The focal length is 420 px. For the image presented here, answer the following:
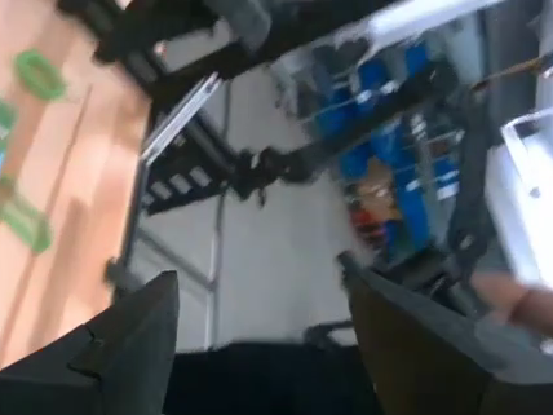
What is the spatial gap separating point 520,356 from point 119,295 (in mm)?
437

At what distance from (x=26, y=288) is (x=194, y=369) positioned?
43.5 centimetres

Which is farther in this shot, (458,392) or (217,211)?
(217,211)

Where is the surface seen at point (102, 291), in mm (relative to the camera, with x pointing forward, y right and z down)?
(418, -182, 88)

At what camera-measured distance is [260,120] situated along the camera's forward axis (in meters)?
3.78

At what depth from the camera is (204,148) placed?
696 millimetres

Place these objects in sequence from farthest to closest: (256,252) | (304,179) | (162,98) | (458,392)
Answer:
(256,252) > (304,179) > (162,98) > (458,392)

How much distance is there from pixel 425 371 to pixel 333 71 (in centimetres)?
473.6

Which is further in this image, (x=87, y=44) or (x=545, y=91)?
(x=545, y=91)

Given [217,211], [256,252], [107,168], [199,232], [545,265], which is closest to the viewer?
[107,168]

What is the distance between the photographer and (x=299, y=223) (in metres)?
3.82

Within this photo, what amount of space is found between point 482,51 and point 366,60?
3.862 ft

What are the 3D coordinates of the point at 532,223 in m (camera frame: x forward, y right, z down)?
(4.419, 2.529, 0.158)

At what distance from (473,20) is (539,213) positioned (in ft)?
6.75

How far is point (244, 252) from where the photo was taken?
2.69m

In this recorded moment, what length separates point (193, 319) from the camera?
2010 mm

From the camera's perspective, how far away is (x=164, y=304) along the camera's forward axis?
0.09 metres

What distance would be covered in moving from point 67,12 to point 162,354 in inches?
20.82

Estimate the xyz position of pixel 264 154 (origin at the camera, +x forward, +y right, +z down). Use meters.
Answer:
(0.767, -0.025, -0.096)

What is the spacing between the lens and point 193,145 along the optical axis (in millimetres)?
685

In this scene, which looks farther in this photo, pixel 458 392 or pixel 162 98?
pixel 162 98

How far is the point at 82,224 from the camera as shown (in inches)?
16.43

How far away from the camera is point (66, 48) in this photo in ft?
1.52
